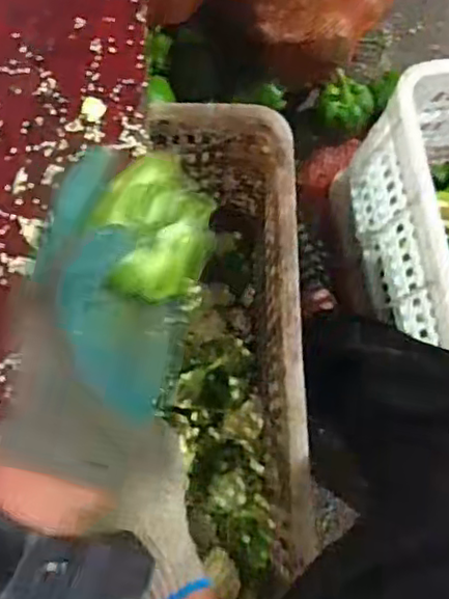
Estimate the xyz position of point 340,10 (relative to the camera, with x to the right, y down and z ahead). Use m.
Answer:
(0.151, -0.373, 0.809)

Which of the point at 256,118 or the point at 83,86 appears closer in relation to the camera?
the point at 83,86

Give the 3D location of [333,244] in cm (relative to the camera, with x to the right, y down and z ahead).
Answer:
(14.1, -7.3, 84.8)

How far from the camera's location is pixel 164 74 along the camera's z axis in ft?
2.92

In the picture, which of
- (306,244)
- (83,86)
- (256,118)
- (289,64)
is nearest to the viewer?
(83,86)

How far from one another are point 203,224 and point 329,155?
0.51 meters

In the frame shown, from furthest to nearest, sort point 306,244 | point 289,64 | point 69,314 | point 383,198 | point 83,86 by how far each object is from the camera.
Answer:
point 289,64 → point 306,244 → point 383,198 → point 83,86 → point 69,314

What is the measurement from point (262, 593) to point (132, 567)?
1.213ft

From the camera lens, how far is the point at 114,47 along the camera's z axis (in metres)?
0.59

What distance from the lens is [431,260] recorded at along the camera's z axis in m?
0.60

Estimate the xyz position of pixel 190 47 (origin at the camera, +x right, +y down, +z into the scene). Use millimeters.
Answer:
(-49, -367, 910)

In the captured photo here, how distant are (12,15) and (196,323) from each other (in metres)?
0.40

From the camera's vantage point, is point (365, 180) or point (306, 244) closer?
point (365, 180)

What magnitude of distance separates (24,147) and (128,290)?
0.816ft

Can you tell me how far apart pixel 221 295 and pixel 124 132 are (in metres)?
0.35

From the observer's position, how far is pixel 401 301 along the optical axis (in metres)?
0.70

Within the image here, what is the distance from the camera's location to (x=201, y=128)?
665 mm

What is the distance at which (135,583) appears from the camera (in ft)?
1.08

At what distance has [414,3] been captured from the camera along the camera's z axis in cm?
99.5

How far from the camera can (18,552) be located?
1.061 feet

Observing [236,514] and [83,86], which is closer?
[83,86]

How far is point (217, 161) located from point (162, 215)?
336mm

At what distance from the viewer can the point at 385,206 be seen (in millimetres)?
711
